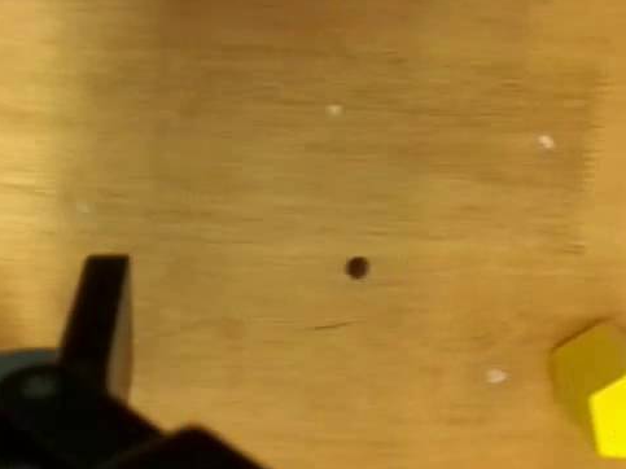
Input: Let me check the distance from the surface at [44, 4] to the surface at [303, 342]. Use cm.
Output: 17.1 centimeters
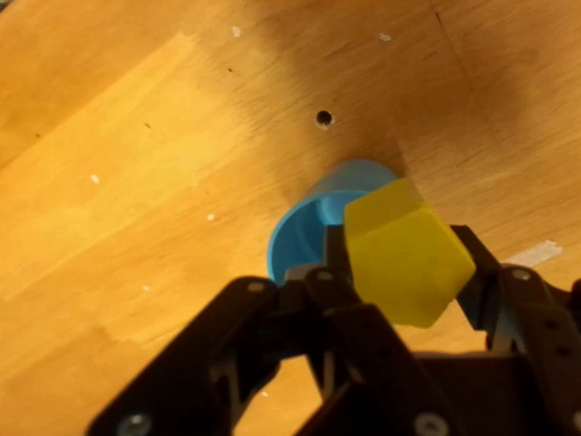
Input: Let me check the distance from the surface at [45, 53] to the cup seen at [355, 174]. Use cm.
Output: 21.8 centimeters
